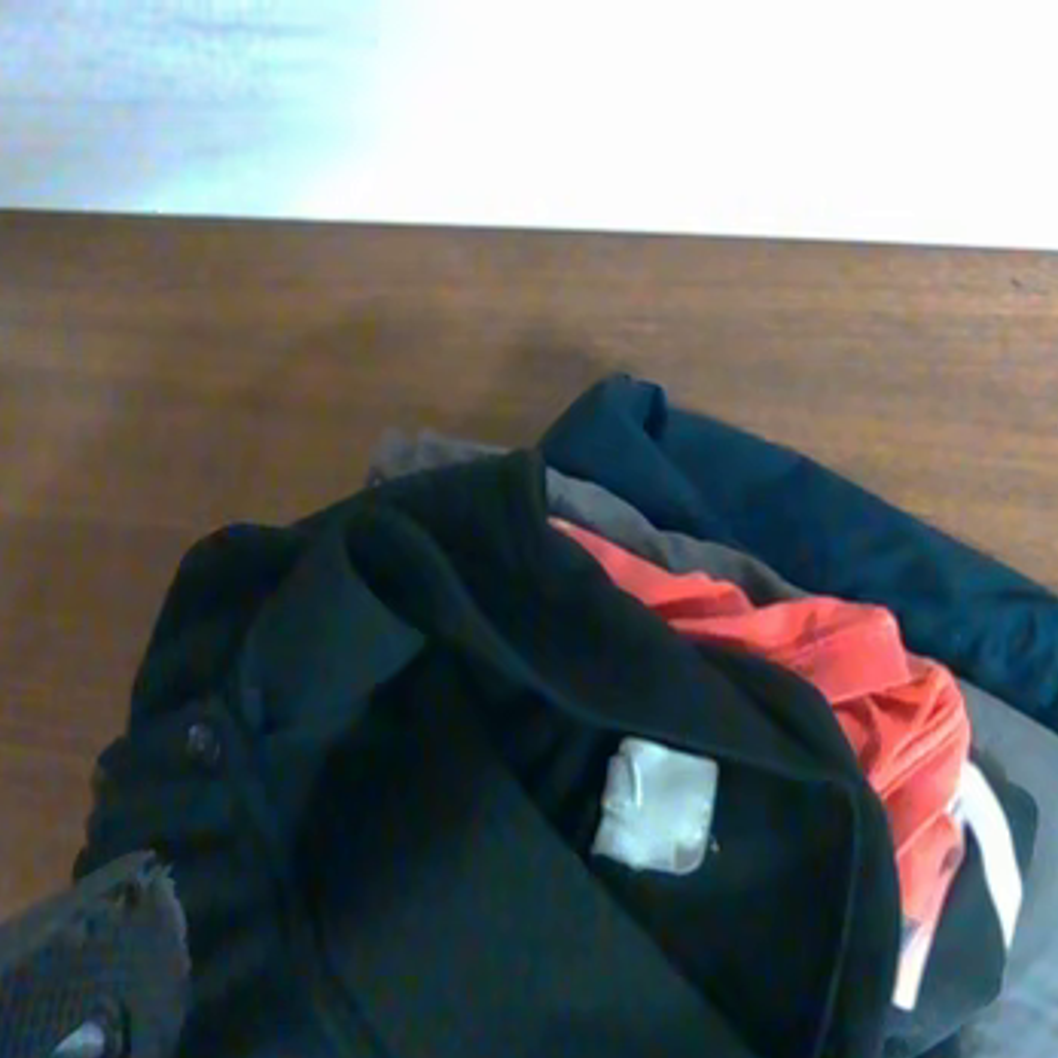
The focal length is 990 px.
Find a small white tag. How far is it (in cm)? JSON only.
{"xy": [657, 803], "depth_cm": 23.3}
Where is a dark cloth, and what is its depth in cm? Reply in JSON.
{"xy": [718, 486], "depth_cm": 39.1}
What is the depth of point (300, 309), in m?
0.443
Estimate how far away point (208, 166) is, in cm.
42.0
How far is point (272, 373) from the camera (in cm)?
43.7
